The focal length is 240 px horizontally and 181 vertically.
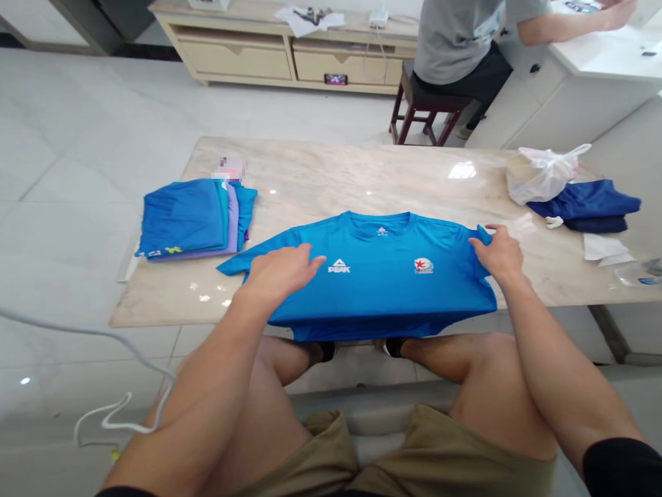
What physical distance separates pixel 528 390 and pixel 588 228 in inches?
25.49

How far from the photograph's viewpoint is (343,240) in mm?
604

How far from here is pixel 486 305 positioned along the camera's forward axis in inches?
19.79

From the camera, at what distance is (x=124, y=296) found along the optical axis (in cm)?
59.2

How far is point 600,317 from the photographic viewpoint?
2.859 feet

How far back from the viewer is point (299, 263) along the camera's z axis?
38.3 centimetres

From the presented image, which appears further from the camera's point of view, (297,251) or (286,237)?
(286,237)

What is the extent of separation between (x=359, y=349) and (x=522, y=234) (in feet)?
2.48

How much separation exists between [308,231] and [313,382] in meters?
0.70

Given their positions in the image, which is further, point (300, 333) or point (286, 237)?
point (300, 333)

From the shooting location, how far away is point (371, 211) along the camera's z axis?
2.106ft

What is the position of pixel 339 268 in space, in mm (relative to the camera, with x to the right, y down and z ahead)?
(22, 59, 570)

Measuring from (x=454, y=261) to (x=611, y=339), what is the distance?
3.251 feet

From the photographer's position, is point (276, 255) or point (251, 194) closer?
point (276, 255)

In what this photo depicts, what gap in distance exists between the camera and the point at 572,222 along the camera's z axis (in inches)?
22.32

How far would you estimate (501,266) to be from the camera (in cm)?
37.5

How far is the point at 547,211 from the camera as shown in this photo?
59.1cm

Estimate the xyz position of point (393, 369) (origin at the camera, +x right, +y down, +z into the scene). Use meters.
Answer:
(0.226, 0.566, 0.861)

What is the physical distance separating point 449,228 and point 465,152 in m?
0.44

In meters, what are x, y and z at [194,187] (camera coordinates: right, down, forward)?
(-0.304, -0.188, 0.608)

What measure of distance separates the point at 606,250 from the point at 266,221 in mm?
900
